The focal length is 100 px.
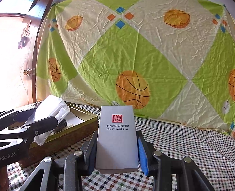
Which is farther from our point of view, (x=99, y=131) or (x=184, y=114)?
(x=184, y=114)

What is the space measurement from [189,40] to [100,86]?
1.544 feet

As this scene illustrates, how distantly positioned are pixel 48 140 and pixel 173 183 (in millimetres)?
282

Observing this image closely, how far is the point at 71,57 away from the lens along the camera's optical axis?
52.3 cm

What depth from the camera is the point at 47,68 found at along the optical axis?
59.5cm

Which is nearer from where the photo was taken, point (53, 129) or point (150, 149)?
point (150, 149)

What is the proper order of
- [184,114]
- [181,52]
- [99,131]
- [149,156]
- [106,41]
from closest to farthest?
[149,156], [99,131], [181,52], [184,114], [106,41]

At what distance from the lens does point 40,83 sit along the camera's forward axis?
2.081ft

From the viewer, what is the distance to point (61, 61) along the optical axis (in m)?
0.552

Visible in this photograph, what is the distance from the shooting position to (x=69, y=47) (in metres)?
0.508

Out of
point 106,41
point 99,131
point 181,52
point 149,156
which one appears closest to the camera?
point 149,156

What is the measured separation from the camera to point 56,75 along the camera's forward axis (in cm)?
57.4

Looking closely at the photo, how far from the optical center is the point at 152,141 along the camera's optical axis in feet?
0.948

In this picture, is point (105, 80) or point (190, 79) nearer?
point (190, 79)

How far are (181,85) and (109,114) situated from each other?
374mm

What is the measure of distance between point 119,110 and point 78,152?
0.067 m

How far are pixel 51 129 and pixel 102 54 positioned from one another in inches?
16.36

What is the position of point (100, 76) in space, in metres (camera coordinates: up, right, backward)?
(0.087, -0.080, -0.480)

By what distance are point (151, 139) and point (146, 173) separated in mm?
269

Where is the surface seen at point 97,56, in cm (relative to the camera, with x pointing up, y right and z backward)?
(18.8, -9.5, -46.6)

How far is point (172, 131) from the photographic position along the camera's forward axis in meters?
0.348

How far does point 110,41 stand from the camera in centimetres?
43.6

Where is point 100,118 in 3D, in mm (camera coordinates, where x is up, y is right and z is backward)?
(-25, -19, -114)
